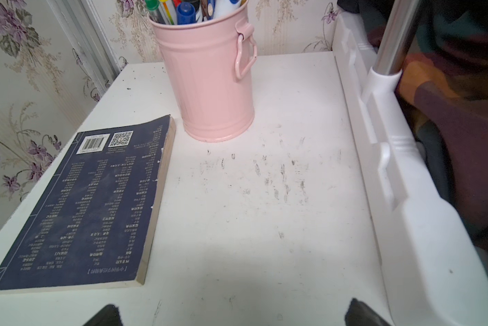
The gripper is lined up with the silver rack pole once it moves 0.127 m to the right and 0.107 m up.
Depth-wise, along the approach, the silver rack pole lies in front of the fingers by 0.146 m.
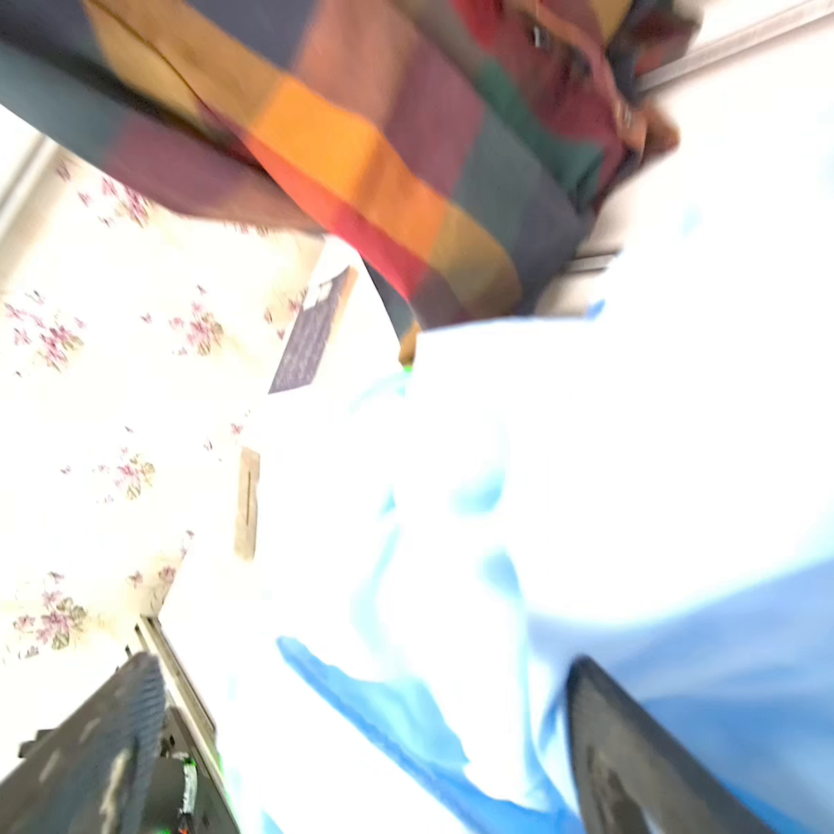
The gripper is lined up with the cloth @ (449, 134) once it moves 0.047 m to the right and 0.101 m up.
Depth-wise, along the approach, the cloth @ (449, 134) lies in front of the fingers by 0.218 m.
